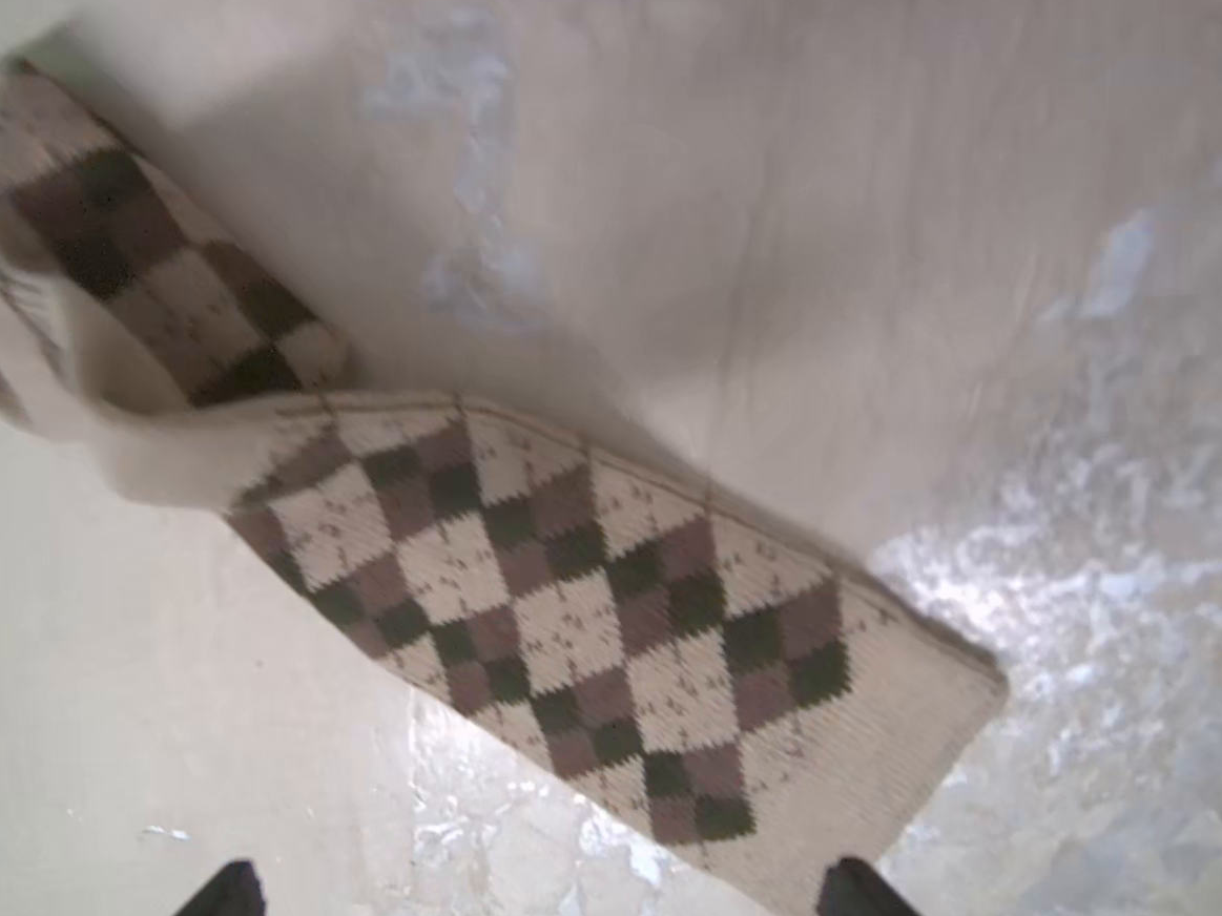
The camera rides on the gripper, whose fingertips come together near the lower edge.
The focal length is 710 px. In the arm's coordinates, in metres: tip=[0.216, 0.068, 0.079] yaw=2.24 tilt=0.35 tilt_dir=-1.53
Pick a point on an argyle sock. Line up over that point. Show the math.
Argyle sock: pixel (547, 604)
Going straight down, the gripper lands at: (636, 665)
Error right in the image ≈ -0.020 m
Error up in the image ≈ 0.012 m
Image right, in the arm's axes = (cos(yaw), sin(yaw)) = (cos(2.24), sin(2.24)) = (-0.620, 0.784)
Image up, in the arm's axes = (-sin(yaw), cos(yaw)) = (-0.784, -0.620)
Move = error right × image right + error up × image up = -0.020 × (-0.620, 0.784) + 0.012 × (-0.784, -0.620) = (0.003, -0.023) m
Target = tip + move = (0.216, 0.068) + (0.003, -0.023) = (0.219, 0.045) m
Length of the move = √(0.003² + (-0.023)²) = 0.023 m
Already lined up (within 0.02 m)? 0.023 ≥ 0.02, so no
